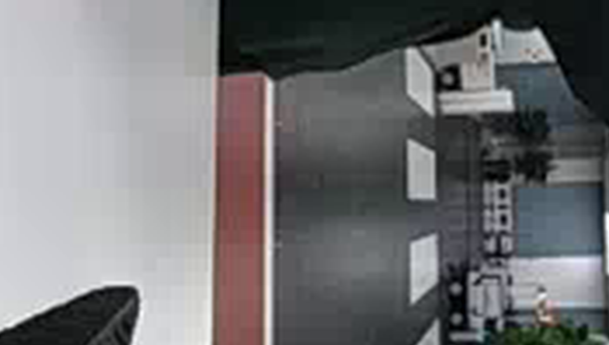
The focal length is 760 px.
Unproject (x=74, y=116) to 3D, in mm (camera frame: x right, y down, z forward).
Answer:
(-131, -34, 466)

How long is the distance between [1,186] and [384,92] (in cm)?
552.8

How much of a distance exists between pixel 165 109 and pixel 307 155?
325.5 centimetres

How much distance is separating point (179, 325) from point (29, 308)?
0.559 ft

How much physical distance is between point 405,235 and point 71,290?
6.264m

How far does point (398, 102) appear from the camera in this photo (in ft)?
21.049

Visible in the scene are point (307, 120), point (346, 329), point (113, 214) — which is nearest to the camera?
point (113, 214)

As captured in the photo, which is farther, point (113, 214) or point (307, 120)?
point (307, 120)

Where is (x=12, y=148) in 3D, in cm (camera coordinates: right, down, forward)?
(-14.7, -1.4, 41.5)

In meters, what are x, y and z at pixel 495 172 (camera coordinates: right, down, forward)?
(2.692, 0.004, 10.413)

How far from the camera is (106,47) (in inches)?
19.55

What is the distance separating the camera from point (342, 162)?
4495mm

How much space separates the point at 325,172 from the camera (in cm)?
415.1

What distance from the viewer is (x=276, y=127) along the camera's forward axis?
3397mm

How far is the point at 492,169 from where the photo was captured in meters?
10.397

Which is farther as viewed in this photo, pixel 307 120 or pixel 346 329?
pixel 346 329

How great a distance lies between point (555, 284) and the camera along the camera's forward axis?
10190mm

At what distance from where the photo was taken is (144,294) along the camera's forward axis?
0.541 m

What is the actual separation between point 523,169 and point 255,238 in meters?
7.894

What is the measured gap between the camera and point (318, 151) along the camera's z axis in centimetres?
400.6

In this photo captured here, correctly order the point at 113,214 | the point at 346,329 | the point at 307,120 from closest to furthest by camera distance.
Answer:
the point at 113,214 → the point at 307,120 → the point at 346,329

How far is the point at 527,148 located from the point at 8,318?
10191 millimetres
